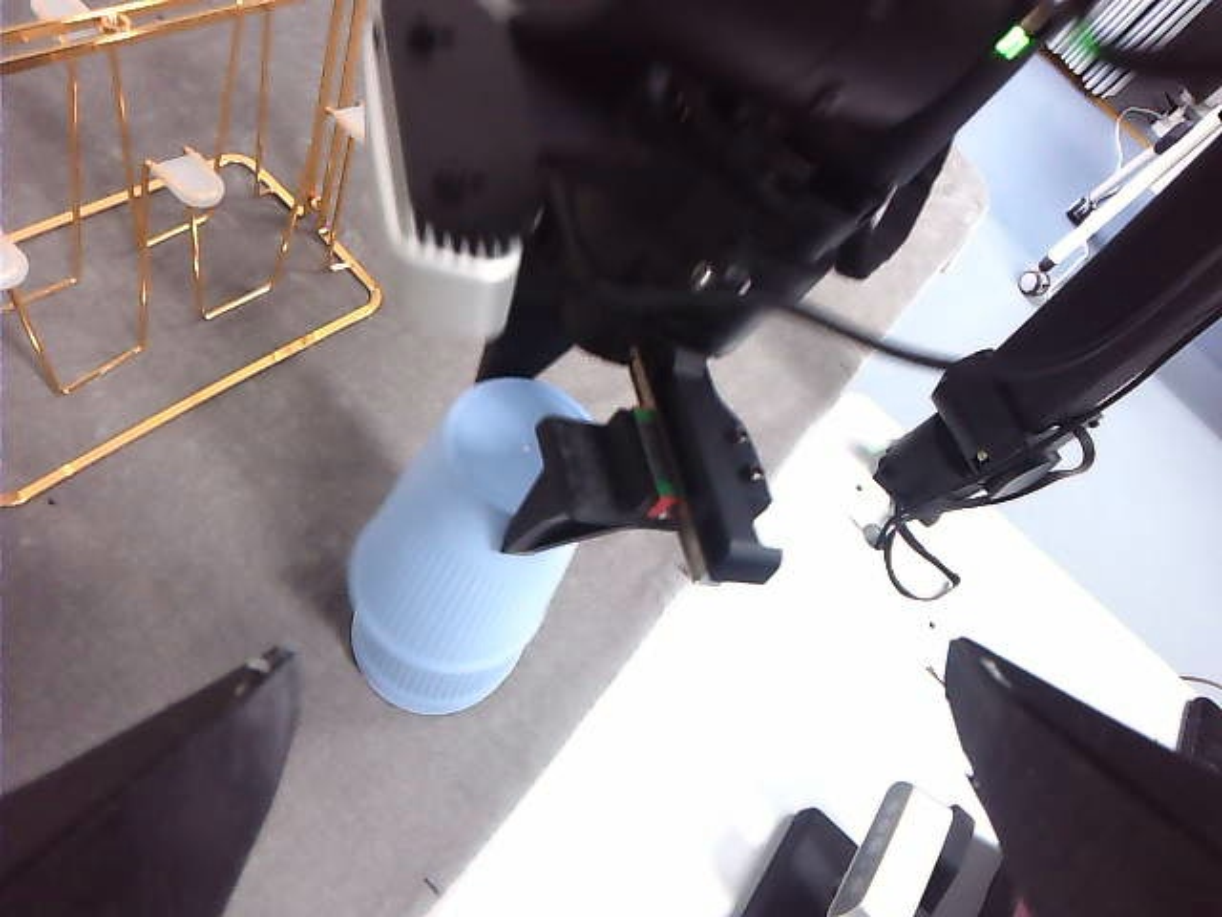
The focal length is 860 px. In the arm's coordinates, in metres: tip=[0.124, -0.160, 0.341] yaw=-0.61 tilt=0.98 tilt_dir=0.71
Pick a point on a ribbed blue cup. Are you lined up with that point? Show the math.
Ribbed blue cup: at (447, 606)
Where the gripper would land, going straight down: (366, 915)
Gap right in the image ≈ 0.003 m
Gap up in the image ≈ 0.096 m
Image right, in the arm's axes = (cos(yaw), sin(yaw)) = (cos(-0.61), sin(-0.61)) = (0.820, -0.573)
Image up, in the arm's axes = (-sin(yaw), cos(yaw)) = (0.573, 0.820)
Move = gap right × image right + gap up × image up = 0.003 × (0.820, -0.573) + 0.096 × (0.573, 0.820) = (0.057, 0.077) m
Goal = tip + move = (0.124, -0.160) + (0.057, 0.077) = (0.181, -0.083) m
Length of the move = √(0.057² + 0.077²) = 0.096 m
Lined up (within 0.02 m)? 0.096 ≥ 0.02, so no
